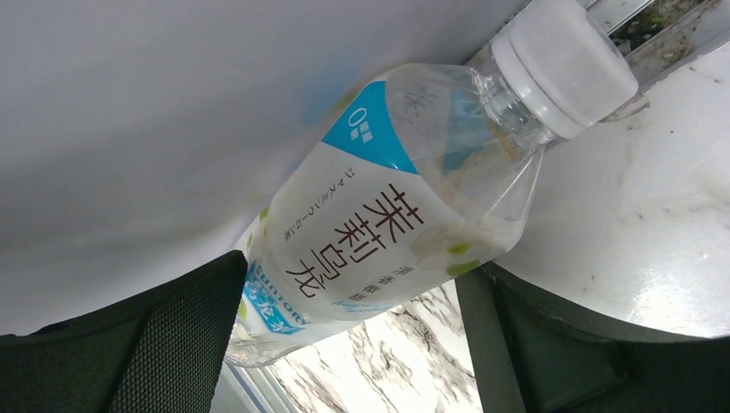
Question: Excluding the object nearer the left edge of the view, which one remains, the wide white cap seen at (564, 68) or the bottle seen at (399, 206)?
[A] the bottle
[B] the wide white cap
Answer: [B] the wide white cap

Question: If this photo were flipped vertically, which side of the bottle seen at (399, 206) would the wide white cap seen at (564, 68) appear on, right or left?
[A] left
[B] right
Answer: [B] right

